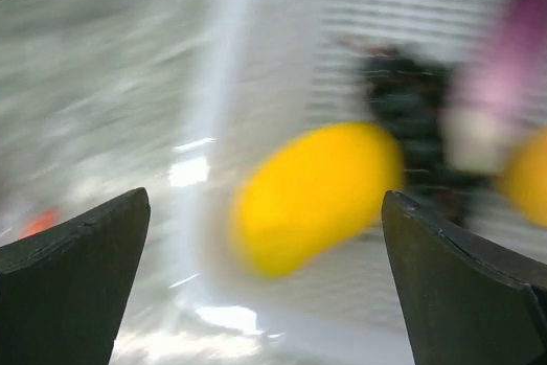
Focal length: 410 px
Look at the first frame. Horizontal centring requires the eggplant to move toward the left.
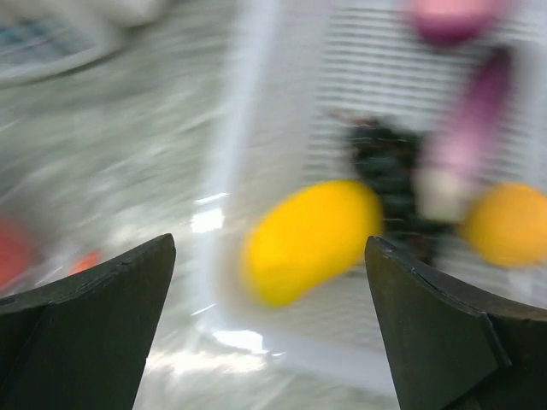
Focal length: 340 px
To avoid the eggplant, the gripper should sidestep left.
